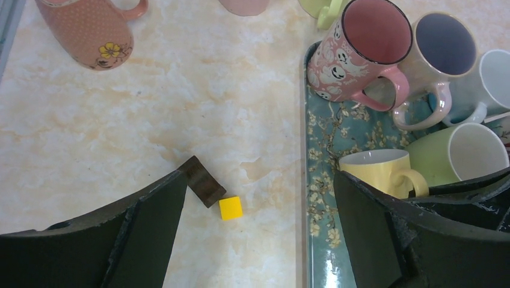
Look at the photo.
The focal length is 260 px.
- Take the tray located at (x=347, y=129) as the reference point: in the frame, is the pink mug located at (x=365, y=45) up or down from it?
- Up
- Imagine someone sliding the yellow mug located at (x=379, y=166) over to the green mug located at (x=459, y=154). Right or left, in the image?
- Right
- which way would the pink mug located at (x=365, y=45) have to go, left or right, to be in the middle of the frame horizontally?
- Left
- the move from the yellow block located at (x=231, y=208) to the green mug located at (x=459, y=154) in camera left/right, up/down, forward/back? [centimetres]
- Right 30.3 centimeters, then up 6.3 centimeters, then forward 3.3 centimeters
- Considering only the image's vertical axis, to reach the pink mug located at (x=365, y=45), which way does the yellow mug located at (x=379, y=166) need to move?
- Up
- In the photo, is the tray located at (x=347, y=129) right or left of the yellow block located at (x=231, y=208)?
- Right
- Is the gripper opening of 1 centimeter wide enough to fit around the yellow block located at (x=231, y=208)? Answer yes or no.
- No
